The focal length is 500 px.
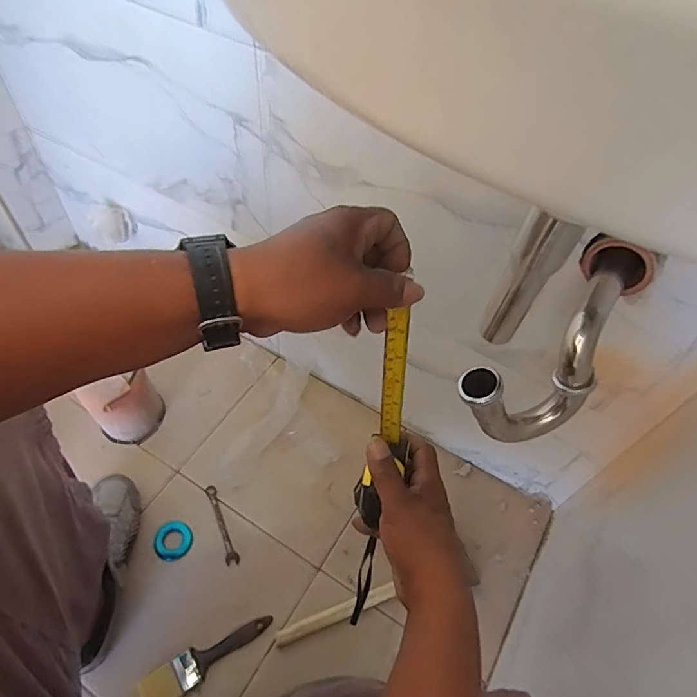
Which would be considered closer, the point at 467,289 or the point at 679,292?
the point at 679,292

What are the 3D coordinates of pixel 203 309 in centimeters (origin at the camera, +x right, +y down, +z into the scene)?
(-7.9, -2.1, 27.1)

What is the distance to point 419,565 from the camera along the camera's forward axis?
1.194 feet

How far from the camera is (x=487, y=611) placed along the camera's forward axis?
2.560ft

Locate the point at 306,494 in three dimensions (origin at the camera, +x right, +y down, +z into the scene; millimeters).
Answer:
(-73, 258, 878)

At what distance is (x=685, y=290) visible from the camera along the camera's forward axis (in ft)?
1.579

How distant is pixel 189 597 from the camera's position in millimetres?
769

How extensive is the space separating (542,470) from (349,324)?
0.602m

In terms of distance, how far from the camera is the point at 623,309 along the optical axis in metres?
0.523

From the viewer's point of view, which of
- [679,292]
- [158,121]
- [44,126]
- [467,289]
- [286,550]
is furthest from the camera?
[44,126]

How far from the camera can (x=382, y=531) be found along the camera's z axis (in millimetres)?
386

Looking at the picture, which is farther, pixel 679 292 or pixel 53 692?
pixel 679 292

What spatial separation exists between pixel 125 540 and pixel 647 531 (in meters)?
0.704

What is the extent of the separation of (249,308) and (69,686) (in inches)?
15.04

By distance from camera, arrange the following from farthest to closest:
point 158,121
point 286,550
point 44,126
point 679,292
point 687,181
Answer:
point 44,126, point 286,550, point 158,121, point 679,292, point 687,181

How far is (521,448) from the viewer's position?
0.827 m

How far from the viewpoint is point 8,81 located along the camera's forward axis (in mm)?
868

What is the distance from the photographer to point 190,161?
29.83 inches

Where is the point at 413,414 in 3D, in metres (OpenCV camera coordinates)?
(0.122, 0.123, 0.928)

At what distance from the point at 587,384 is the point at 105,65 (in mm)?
766

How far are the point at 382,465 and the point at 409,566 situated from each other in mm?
78

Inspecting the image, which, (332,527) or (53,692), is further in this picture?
(332,527)

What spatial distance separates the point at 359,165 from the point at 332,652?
670 millimetres
